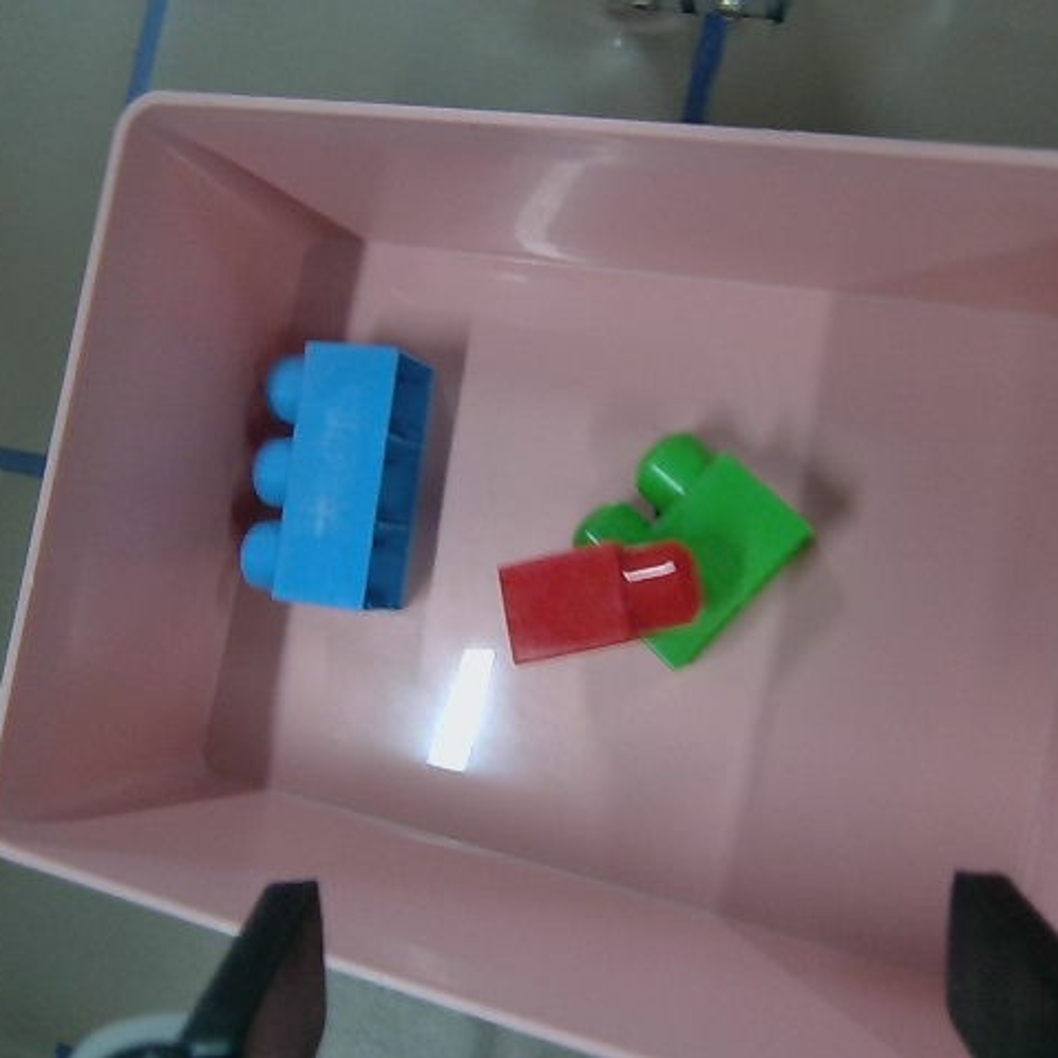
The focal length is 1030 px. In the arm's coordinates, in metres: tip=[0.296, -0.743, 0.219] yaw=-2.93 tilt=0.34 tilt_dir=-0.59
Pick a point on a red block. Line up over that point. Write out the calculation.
Red block: at (606, 595)
Spot straight below the gripper: (735, 766)
Offset right in the image ≈ -0.031 m
Offset up in the image ≈ 0.057 m
Image right, in the arm's axes = (cos(yaw), sin(yaw)) = (cos(-2.93), sin(-2.93)) = (-0.978, -0.210)
Image up, in the arm's axes = (-sin(yaw), cos(yaw)) = (0.210, -0.978)
Move = offset right * image right + offset up * image up = -0.031 * (-0.978, -0.210) + 0.057 * (0.210, -0.978) = (0.042, -0.049) m
New position = tip + move = (0.296, -0.743) + (0.042, -0.049) = (0.338, -0.792) m
Distance to move = sqrt(0.042^2 + (-0.049)^2) = 0.065 m
Lined up before moving (within 0.02 m)? 0.065 >= 0.02, so no
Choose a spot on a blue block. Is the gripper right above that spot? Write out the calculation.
Blue block: at (356, 403)
Spot straight below the gripper: (735, 766)
Offset right in the image ≈ -0.128 m
Offset up in the image ≈ 0.133 m
Image right, in the arm's axes = (cos(yaw), sin(yaw)) = (cos(-2.93), sin(-2.93)) = (-0.978, -0.210)
Image up, in the arm's axes = (-sin(yaw), cos(yaw)) = (0.210, -0.978)
Move = offset right * image right + offset up * image up = -0.128 * (-0.978, -0.210) + 0.133 * (0.210, -0.978) = (0.153, -0.103) m
New position = tip + move = (0.296, -0.743) + (0.153, -0.103) = (0.449, -0.846) m
Distance to move = sqrt(0.153^2 + (-0.103)^2) = 0.184 m
Lined up (within 0.02 m)? 0.184 >= 0.02, so no
